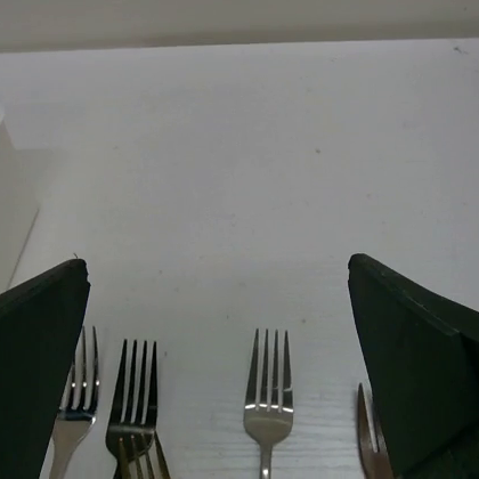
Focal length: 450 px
(1) If the arm swaps the places of the copper-brown fork at pixel (372, 453) and the silver fork at pixel (268, 419), which way does the copper-brown fork at pixel (372, 453) travel in the image, left or right?
Solution: left
(2) If you listed the objects in the order a Hebrew reader scans a line, which comes last, the copper-brown fork at pixel (372, 453) or the silver fork at pixel (268, 419)?
Solution: the silver fork
